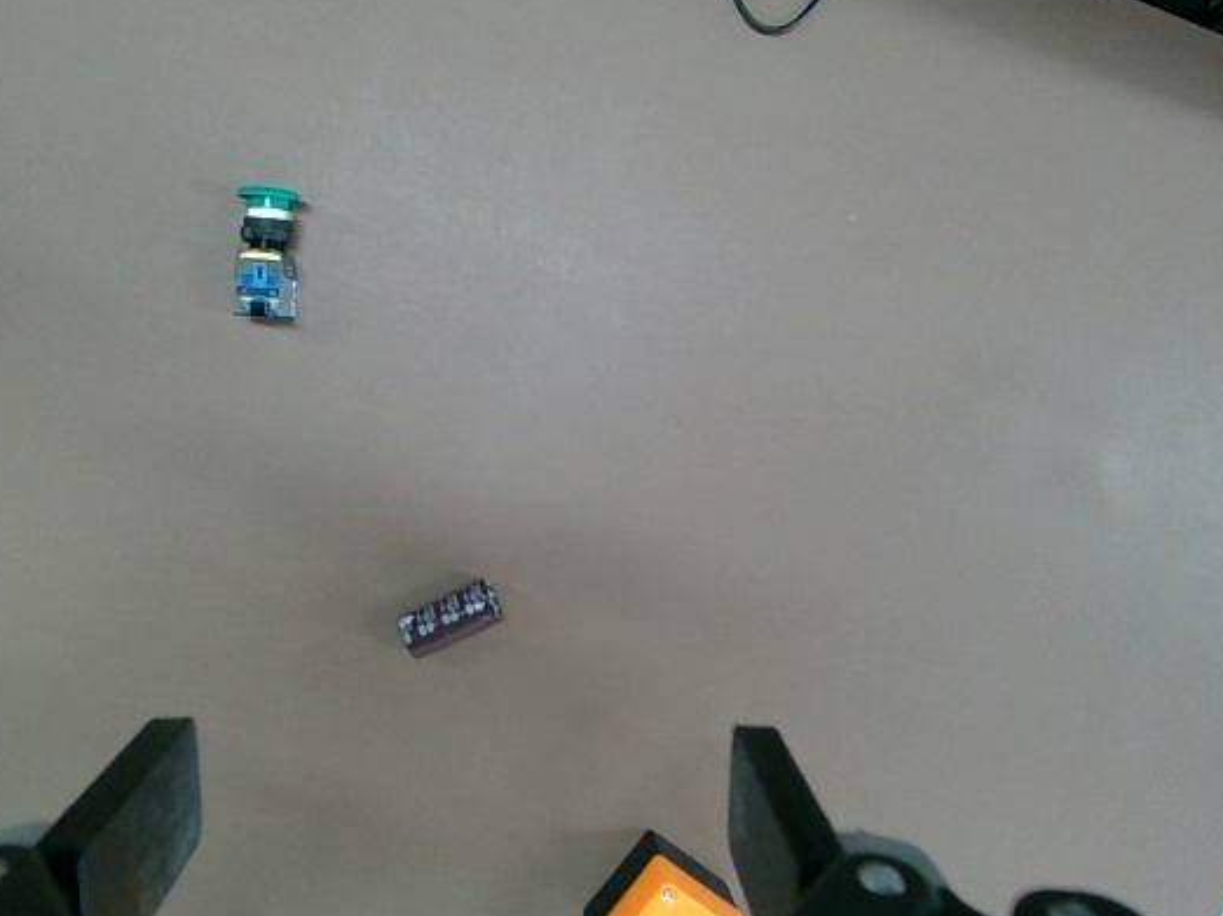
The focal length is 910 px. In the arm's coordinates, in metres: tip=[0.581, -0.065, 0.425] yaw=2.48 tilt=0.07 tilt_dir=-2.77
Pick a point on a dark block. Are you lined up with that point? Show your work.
Dark block: at (451, 619)
Where the gripper would land: (486, 475)
Offset right in the picture ≈ -0.024 m
Offset up in the picture ≈ -0.088 m
Picture right, in the arm's axes = (cos(yaw), sin(yaw)) = (cos(2.48), sin(2.48)) = (-0.789, 0.614)
Picture up, in the arm's axes = (-sin(yaw), cos(yaw)) = (-0.614, -0.789)
Move = offset right × picture right + offset up × picture up = -0.024 × (-0.789, 0.614) + (-0.088) × (-0.614, -0.789) = (0.073, 0.055) m
Target = tip + move = (0.581, -0.065) + (0.073, 0.055) = (0.654, -0.010) m
Length of the move = √(0.073² + 0.055²) = 0.091 m
Lined up (within 0.02 m)? 0.091 ≥ 0.02, so no
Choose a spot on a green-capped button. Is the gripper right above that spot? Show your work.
Green-capped button: at (265, 254)
Where the gripper would land: (486, 475)
Offset right in the picture ≈ -0.128 m
Offset up in the picture ≈ 0.140 m
Picture right, in the arm's axes = (cos(yaw), sin(yaw)) = (cos(2.48), sin(2.48)) = (-0.789, 0.614)
Picture up, in the arm's axes = (-sin(yaw), cos(yaw)) = (-0.614, -0.789)
Move = offset right × picture right + offset up × picture up = -0.128 × (-0.789, 0.614) + 0.140 × (-0.614, -0.789) = (0.015, -0.189) m
Target = tip + move = (0.581, -0.065) + (0.015, -0.189) = (0.596, -0.254) m
Length of the move = √(0.015² + (-0.189)²) = 0.190 m
Lined up (within 0.02 m)? 0.190 ≥ 0.02, so no
